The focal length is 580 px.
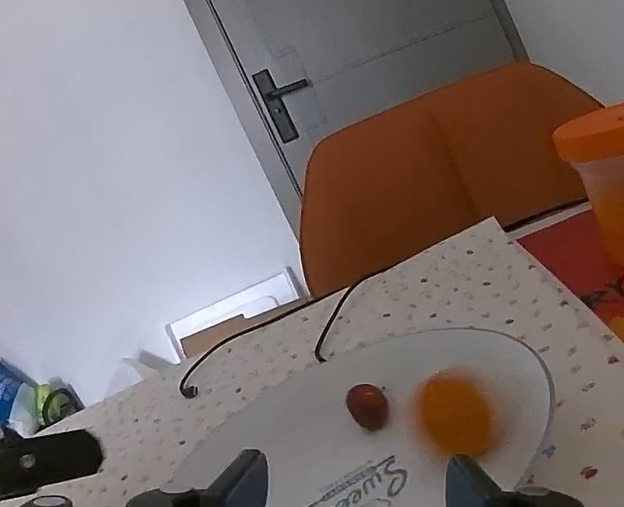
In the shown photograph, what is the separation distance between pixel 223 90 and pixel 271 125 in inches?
7.38

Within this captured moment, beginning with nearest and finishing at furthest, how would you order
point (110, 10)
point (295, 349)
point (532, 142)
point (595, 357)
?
point (595, 357), point (295, 349), point (532, 142), point (110, 10)

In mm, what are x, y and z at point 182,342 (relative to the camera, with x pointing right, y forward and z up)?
(-433, 1901, -290)

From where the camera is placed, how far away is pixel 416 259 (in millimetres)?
600

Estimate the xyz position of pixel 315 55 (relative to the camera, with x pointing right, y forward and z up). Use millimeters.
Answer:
(4, 1708, 603)

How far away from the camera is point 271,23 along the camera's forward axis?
1691mm

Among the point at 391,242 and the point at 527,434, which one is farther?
the point at 391,242

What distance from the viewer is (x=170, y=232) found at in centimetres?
185.9

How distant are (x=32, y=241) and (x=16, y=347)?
42.0 centimetres

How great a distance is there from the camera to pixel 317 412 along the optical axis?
344 millimetres

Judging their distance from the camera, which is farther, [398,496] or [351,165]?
[351,165]

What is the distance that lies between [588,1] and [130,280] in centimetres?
158.6

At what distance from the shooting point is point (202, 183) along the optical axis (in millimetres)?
1822

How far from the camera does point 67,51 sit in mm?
1735

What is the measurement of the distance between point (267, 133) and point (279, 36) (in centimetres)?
30.6

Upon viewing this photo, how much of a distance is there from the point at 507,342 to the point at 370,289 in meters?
0.304

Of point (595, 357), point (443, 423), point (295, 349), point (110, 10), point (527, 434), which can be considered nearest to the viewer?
point (527, 434)

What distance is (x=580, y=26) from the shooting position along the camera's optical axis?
1227 mm

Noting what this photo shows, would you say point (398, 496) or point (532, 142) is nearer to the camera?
point (398, 496)

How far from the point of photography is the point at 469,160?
78.8cm

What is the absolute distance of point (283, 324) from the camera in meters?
0.611

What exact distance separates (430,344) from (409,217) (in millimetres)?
463

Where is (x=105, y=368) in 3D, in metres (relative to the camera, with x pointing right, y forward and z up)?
(-0.746, 1.978, -0.395)
